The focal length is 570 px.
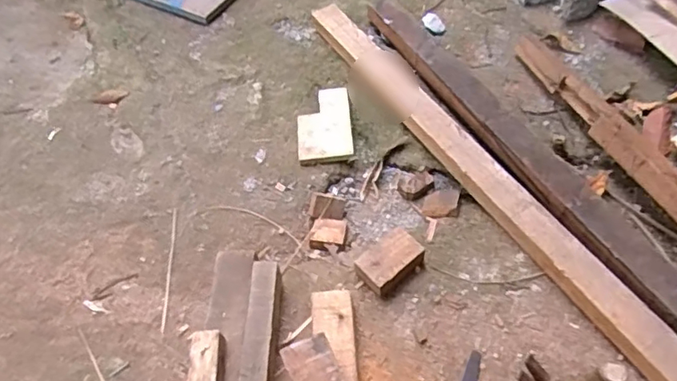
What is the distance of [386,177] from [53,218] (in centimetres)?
59.2

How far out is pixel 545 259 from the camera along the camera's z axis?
0.868 meters

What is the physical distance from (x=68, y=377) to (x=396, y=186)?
604mm

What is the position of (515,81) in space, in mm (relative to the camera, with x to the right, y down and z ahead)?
(357, -220, 1152)

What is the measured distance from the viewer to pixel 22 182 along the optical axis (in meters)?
1.052

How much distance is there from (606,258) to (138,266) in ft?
2.395

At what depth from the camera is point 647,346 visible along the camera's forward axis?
764mm

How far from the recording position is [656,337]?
2.502ft

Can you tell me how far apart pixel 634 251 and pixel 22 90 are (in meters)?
1.219

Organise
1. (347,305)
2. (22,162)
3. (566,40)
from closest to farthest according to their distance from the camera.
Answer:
1. (347,305)
2. (22,162)
3. (566,40)

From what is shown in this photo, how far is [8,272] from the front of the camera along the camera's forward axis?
3.084ft

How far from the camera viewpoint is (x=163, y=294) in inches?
35.60

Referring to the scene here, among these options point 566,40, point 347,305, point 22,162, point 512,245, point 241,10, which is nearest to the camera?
point 347,305

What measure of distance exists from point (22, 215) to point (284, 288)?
1.635 ft

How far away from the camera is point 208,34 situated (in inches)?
50.14

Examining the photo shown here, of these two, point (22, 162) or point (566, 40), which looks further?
point (566, 40)

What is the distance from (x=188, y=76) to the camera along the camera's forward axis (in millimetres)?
1201

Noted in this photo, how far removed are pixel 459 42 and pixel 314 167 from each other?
459mm

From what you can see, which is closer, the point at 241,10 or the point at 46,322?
the point at 46,322

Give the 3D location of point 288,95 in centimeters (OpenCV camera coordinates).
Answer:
(-10.1, -19.2, 115.9)

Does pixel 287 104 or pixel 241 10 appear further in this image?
pixel 241 10

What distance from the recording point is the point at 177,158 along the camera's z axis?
1071 mm

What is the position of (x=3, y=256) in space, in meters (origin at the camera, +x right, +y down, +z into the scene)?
(-0.566, 0.112, 0.966)
